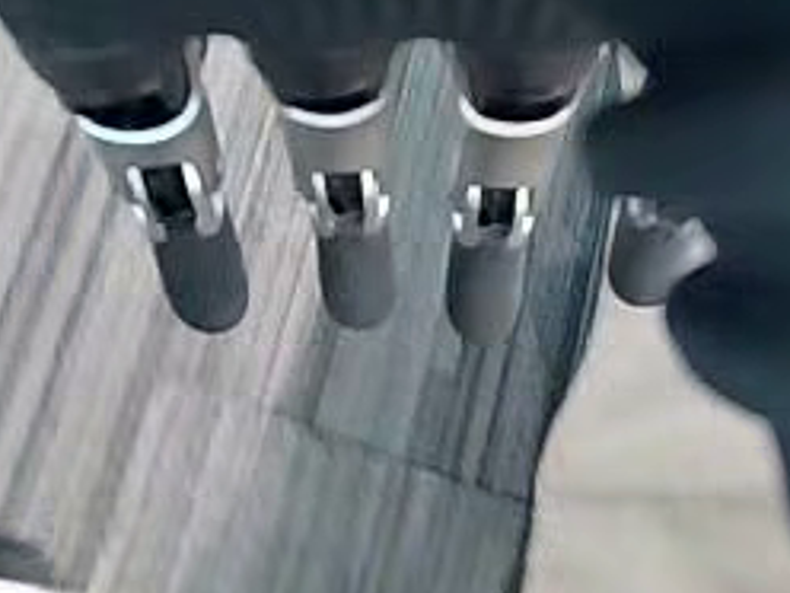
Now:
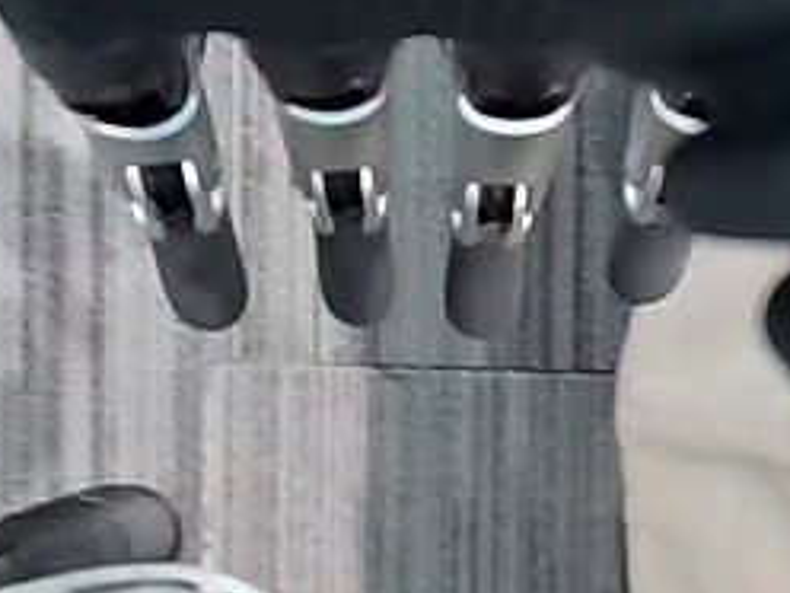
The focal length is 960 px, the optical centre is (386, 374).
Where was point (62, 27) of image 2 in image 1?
on the gripper
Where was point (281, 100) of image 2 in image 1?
on the gripper
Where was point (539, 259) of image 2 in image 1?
[467, 374]
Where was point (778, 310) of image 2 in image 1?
on the gripper
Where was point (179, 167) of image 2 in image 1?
on the gripper
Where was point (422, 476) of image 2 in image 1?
[325, 536]
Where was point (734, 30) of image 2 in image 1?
on the gripper
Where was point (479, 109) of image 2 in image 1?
on the gripper
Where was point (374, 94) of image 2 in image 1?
on the gripper
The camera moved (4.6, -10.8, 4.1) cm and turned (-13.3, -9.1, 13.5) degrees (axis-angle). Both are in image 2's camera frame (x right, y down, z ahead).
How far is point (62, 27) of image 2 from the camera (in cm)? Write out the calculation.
Match in image 1: it moves with the camera, so can't triangulate
Depth by eye ≈ 9.7 cm
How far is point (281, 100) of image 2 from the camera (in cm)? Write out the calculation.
Match in image 1: it moves with the camera, so can't triangulate
Depth by eye ≈ 14.4 cm
